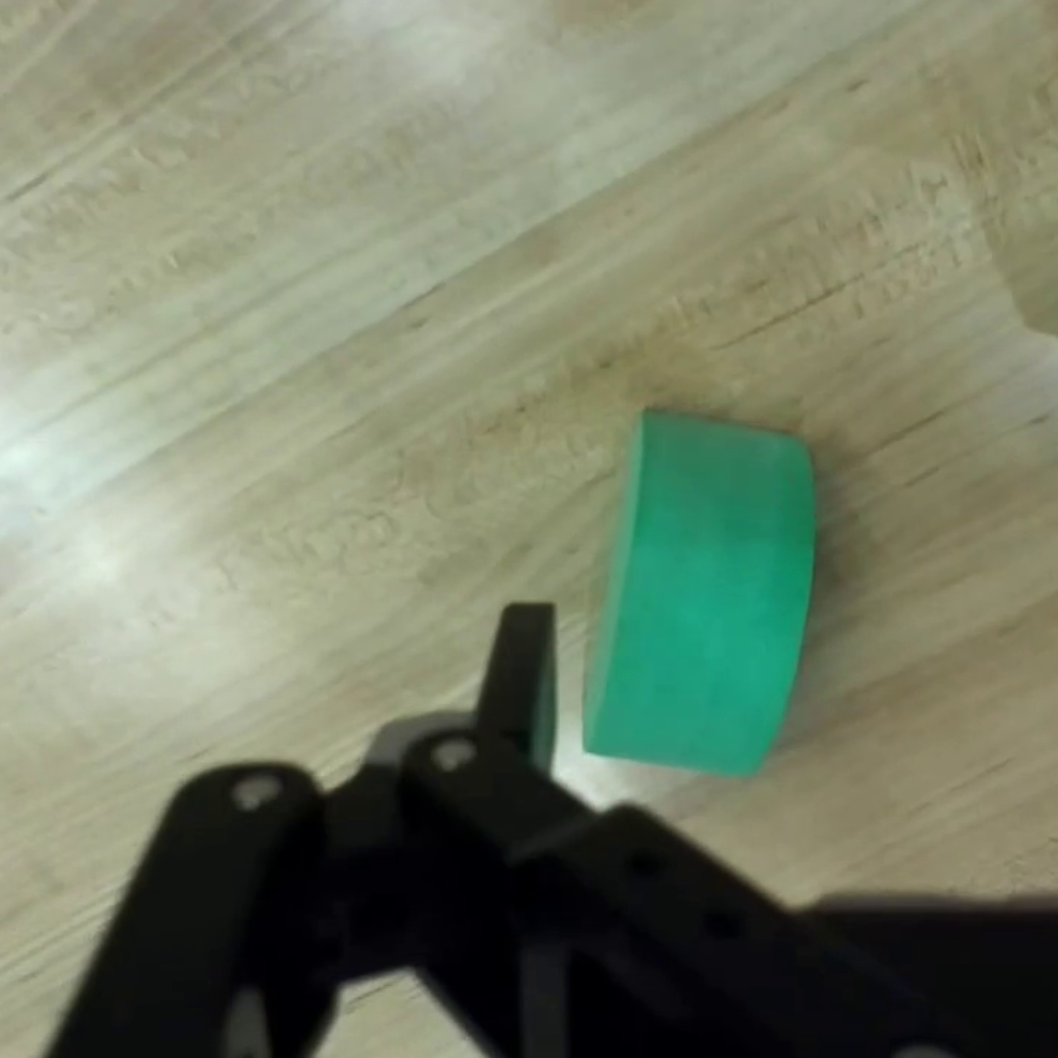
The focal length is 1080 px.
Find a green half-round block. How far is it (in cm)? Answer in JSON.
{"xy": [703, 588], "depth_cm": 20.6}
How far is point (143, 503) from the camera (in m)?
0.261
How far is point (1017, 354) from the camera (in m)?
0.246
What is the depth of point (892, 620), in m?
0.261
